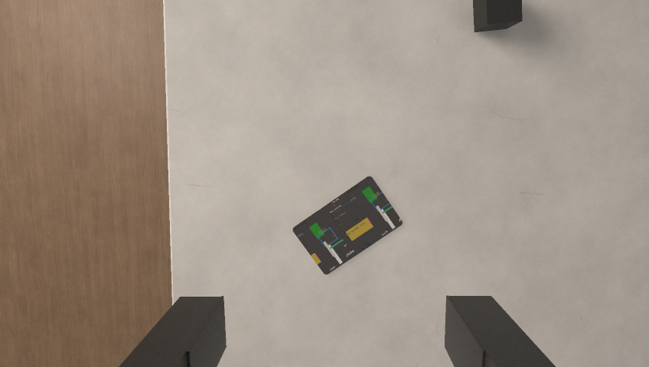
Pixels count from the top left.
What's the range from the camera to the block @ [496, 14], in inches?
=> 12.4 in
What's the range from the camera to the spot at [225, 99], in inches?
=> 13.8 in
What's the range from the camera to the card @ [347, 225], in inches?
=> 14.4 in
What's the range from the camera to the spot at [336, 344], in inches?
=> 15.1 in
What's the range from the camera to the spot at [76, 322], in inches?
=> 49.4 in
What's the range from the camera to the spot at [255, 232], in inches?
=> 14.5 in
